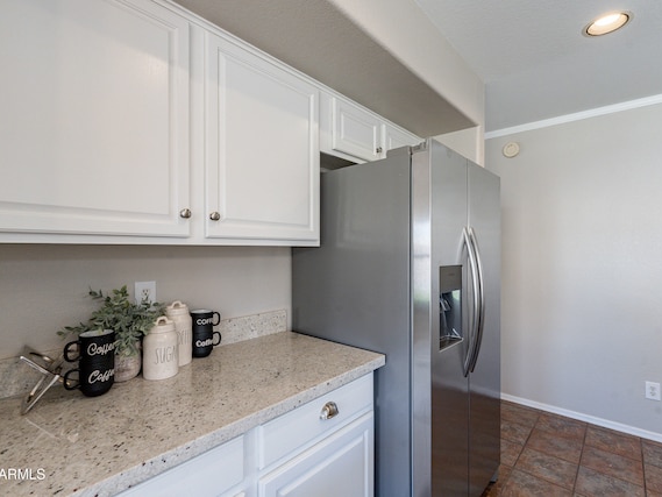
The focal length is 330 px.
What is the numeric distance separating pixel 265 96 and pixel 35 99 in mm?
693

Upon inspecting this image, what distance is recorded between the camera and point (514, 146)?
2.75 m

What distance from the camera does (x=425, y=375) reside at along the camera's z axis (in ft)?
3.96

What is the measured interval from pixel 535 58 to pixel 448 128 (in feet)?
1.75

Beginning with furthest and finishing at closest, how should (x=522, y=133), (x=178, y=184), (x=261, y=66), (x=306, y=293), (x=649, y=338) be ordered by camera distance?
1. (x=522, y=133)
2. (x=649, y=338)
3. (x=306, y=293)
4. (x=261, y=66)
5. (x=178, y=184)

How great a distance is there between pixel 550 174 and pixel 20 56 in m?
3.08

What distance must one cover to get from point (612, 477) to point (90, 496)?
2.53 metres

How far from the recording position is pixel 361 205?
55.0 inches

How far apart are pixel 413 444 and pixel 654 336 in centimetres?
210

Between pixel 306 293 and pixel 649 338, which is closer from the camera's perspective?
pixel 306 293

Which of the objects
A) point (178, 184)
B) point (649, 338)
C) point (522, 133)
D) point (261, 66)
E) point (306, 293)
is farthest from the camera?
point (522, 133)

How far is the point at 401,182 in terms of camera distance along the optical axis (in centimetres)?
126

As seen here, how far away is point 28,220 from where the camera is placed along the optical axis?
77 cm

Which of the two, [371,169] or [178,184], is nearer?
[178,184]

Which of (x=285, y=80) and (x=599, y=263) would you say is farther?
(x=599, y=263)

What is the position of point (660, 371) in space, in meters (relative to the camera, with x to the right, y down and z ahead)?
(2.20, 0.82, 2.17)

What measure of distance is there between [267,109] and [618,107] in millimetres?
2573

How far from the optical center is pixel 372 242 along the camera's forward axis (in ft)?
4.42

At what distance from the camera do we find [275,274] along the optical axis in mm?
1677

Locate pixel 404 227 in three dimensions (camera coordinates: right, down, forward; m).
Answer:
(0.28, -0.08, 1.25)

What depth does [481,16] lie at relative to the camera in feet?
4.70

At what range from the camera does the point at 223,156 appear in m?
1.13

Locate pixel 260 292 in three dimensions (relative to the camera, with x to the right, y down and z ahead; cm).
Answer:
(-35, 22, 161)
